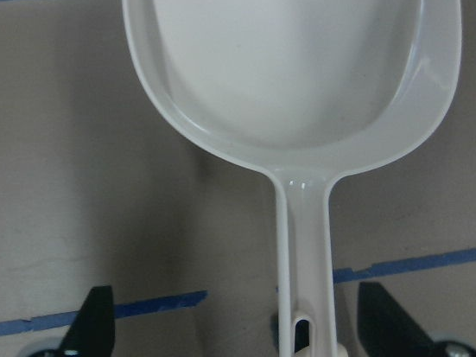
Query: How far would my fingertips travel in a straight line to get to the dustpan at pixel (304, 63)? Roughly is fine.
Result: ~20 cm
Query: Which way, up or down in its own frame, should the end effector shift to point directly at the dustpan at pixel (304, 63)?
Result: up
